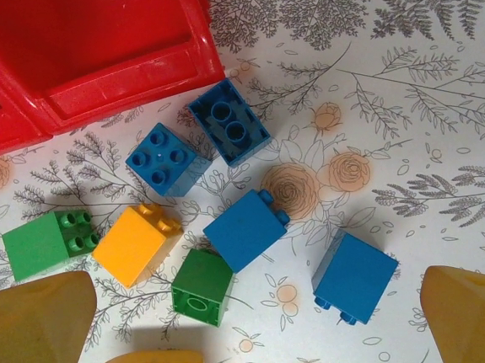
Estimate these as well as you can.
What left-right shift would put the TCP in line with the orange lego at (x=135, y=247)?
2.8in left.

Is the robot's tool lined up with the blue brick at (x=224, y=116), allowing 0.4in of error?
No.

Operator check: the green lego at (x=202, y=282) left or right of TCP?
Left.

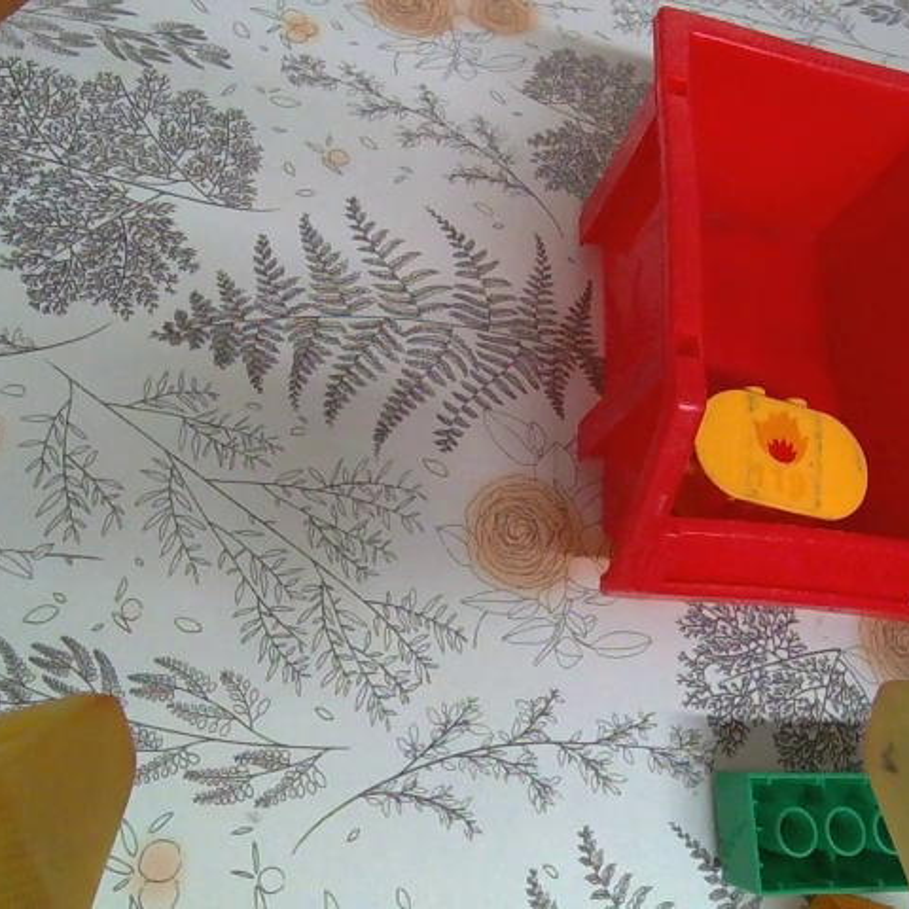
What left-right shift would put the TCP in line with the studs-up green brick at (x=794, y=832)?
3.5in right.

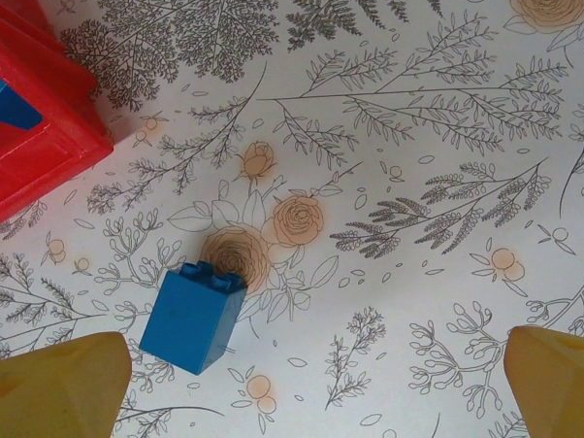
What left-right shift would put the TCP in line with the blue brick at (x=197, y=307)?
2.1in left.

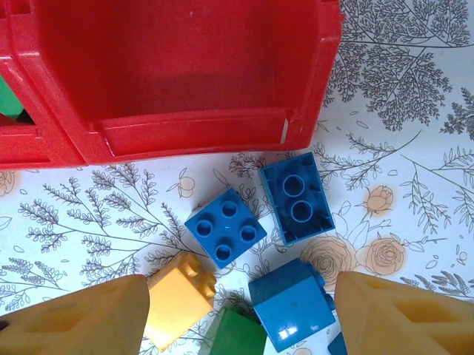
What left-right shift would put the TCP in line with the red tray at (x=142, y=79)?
2.4in left.

